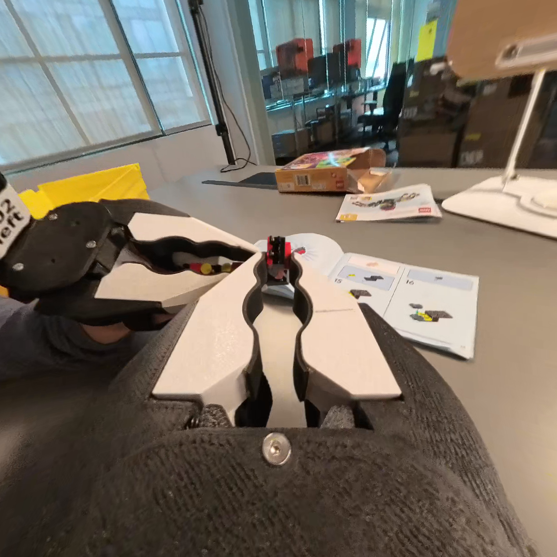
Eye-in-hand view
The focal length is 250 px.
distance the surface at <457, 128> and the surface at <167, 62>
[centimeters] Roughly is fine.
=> Approx. 305 cm
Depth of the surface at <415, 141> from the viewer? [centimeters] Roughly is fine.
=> Approx. 238 cm
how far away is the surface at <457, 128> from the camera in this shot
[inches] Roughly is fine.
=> Approx. 84 in
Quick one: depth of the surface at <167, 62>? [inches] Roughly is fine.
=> Approx. 107 in
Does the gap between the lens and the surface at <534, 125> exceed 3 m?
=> No
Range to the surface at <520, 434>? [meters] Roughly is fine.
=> Approx. 0.14 m
